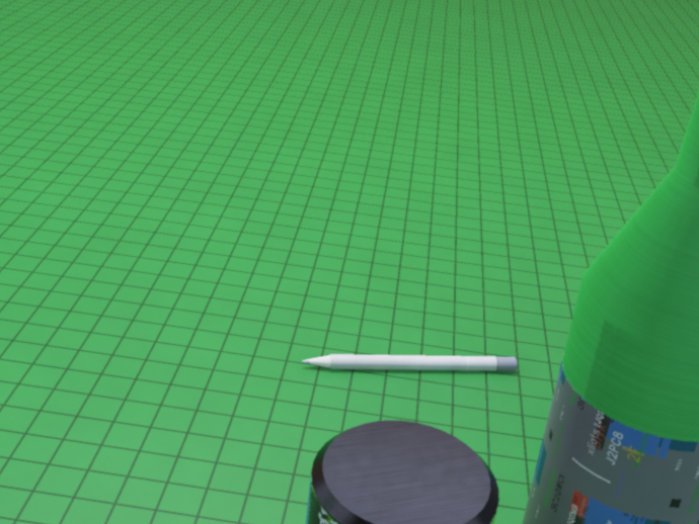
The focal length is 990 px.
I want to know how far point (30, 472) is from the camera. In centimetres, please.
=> Approximately 52.2 cm
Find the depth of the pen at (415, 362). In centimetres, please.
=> Approximately 64.1 cm
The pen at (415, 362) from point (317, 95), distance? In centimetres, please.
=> Approximately 54.4 cm
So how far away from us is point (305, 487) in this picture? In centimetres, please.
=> Approximately 53.5 cm
